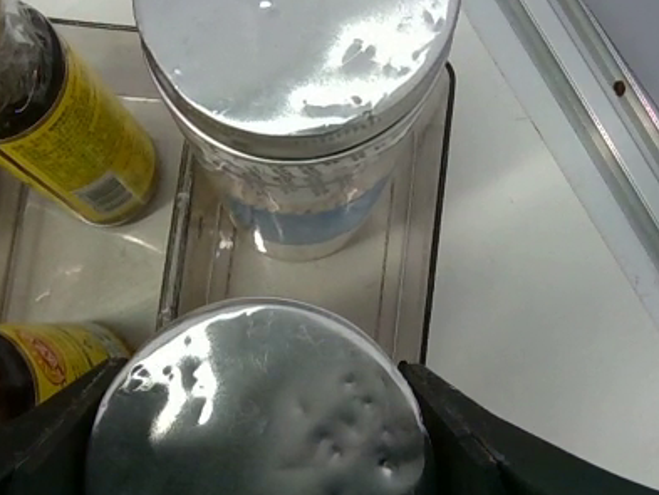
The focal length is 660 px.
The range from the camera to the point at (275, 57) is eleven centimetres.
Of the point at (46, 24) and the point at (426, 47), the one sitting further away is the point at (46, 24).
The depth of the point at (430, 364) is twenty-five centimetres.
